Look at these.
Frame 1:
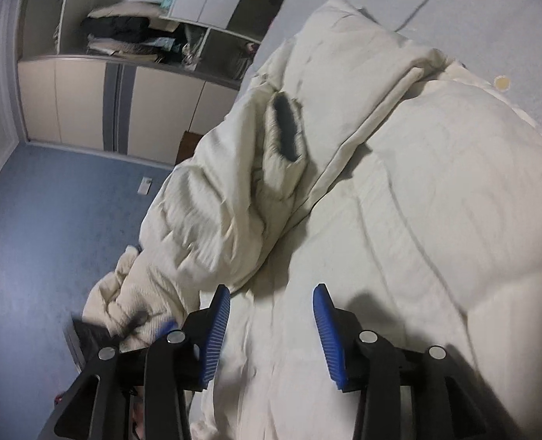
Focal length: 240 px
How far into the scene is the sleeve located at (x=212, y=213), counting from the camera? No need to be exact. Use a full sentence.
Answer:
The camera is separated from the sleeve located at (x=212, y=213) by 225 mm.
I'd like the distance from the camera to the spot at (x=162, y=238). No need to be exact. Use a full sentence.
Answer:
The spot at (x=162, y=238) has a depth from the camera of 228 mm.
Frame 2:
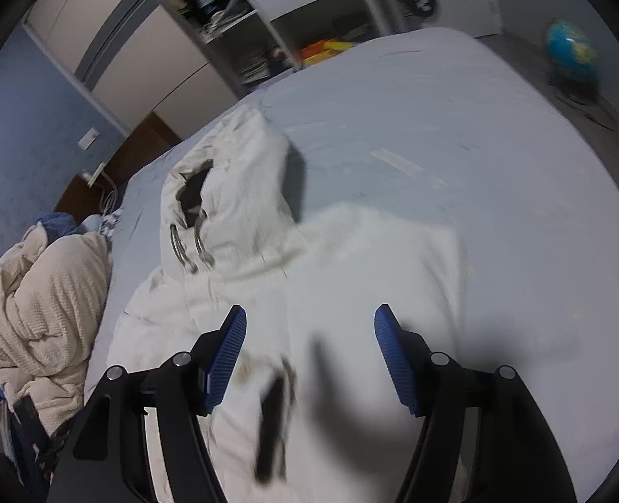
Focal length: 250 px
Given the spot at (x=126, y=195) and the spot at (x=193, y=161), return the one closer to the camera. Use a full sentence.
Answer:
Of the spot at (x=126, y=195) and the spot at (x=193, y=161), the lower depth value goes to the spot at (x=193, y=161).
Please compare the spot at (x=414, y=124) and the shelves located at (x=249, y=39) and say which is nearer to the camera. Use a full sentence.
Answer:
For the spot at (x=414, y=124) versus the shelves located at (x=249, y=39), closer to the camera is the spot at (x=414, y=124).
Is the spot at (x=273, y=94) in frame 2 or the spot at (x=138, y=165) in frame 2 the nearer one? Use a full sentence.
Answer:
In the comparison between the spot at (x=273, y=94) in frame 2 and the spot at (x=138, y=165) in frame 2, the closer to the camera is the spot at (x=273, y=94) in frame 2.
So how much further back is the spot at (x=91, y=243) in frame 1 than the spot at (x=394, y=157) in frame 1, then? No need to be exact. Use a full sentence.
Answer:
Relative to the spot at (x=394, y=157) in frame 1, the spot at (x=91, y=243) in frame 1 is further back by 1277 mm.
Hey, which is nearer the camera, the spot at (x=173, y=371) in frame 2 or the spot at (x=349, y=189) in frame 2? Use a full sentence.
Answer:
Comparing the spot at (x=173, y=371) in frame 2 and the spot at (x=349, y=189) in frame 2, the smaller distance from the camera belongs to the spot at (x=173, y=371) in frame 2.
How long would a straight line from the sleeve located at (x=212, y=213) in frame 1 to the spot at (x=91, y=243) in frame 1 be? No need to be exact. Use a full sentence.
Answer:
From the sleeve located at (x=212, y=213) in frame 1 to the spot at (x=91, y=243) in frame 1 it is 1731 mm.
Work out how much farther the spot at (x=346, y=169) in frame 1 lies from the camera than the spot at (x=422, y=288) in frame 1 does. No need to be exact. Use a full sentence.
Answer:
The distance from the camera to the spot at (x=346, y=169) in frame 1 exceeds that to the spot at (x=422, y=288) in frame 1 by 93 mm.
